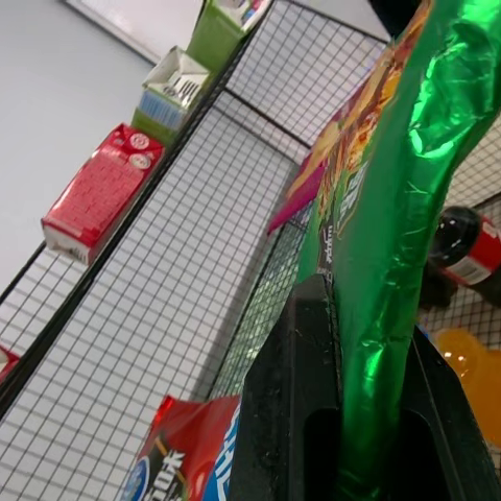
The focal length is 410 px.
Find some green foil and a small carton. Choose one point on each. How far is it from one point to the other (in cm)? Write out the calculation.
Green foil: pixel (438, 127), depth ≈ 5.8 cm
Small carton: pixel (79, 223), depth ≈ 28.9 cm
Difference in the image plane ≈ 17.3 cm
Depth difference = 28.9 − 5.8 = 23.1 cm
Distance = √(difference in the image plane² + depth difference²) = √(17.3² + 23.1²) = 28.9 cm
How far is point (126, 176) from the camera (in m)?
0.315
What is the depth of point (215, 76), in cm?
35.6
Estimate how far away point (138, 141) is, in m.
0.329
